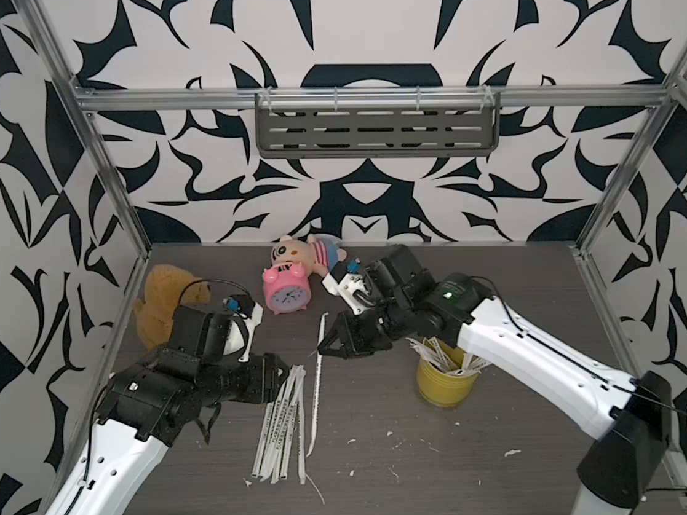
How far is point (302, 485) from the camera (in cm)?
85.1
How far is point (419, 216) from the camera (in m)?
1.21
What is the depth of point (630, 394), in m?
0.47
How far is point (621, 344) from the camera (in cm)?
110.1
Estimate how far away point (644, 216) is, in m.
1.04
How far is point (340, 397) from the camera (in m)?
0.96
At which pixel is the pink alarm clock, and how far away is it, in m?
(286, 286), 1.043 m
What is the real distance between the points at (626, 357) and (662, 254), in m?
0.25
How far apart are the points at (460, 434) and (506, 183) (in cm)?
61.7
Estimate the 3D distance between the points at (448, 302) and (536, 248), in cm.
81.0
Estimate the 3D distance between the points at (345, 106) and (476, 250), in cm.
54.5
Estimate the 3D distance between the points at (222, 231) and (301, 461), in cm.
65.2
